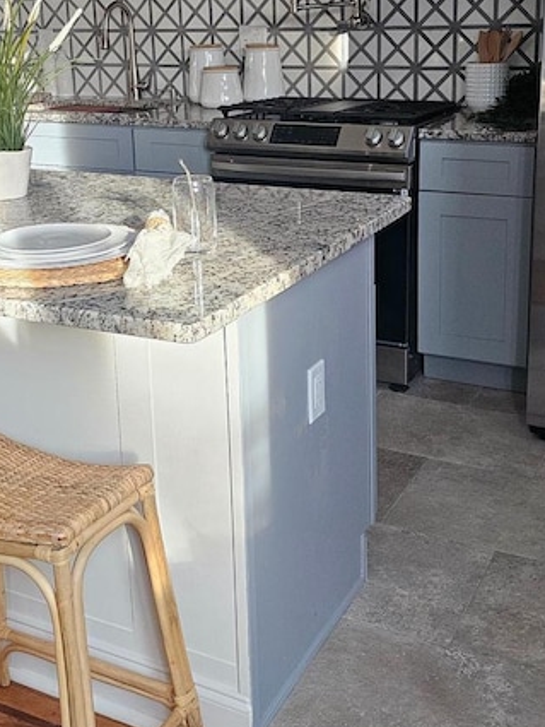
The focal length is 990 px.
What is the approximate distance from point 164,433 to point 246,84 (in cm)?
261

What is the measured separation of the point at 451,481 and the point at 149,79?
2.52 metres

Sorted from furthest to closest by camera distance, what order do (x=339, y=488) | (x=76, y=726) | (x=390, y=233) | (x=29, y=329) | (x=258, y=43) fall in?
(x=258, y=43)
(x=390, y=233)
(x=339, y=488)
(x=29, y=329)
(x=76, y=726)

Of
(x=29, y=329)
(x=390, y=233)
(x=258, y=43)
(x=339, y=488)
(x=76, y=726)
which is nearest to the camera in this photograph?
(x=76, y=726)

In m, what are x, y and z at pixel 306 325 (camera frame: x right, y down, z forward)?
(0.07, -0.08, 2.00)

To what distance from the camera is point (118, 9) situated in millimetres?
4496

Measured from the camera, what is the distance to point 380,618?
2.39 metres

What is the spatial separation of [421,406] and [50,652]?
6.00 ft

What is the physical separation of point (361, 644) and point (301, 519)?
1.28 ft

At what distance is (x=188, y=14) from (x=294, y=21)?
0.55 m

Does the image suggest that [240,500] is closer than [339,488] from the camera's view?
Yes

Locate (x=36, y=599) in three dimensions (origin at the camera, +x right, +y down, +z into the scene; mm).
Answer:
(-489, 482, 2138)

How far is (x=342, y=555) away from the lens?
2.36m

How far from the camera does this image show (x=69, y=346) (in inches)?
73.6

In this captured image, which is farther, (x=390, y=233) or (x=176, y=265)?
(x=390, y=233)

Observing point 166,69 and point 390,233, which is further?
point 166,69

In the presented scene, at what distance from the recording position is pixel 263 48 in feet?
13.2

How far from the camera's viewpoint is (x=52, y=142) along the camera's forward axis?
4157 millimetres

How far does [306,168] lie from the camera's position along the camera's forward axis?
353cm

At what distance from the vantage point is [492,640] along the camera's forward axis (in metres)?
2.31

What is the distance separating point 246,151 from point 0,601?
205 cm

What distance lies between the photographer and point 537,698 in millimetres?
2127

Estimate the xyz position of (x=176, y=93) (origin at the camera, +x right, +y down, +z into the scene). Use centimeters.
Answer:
(-45, -125, 451)
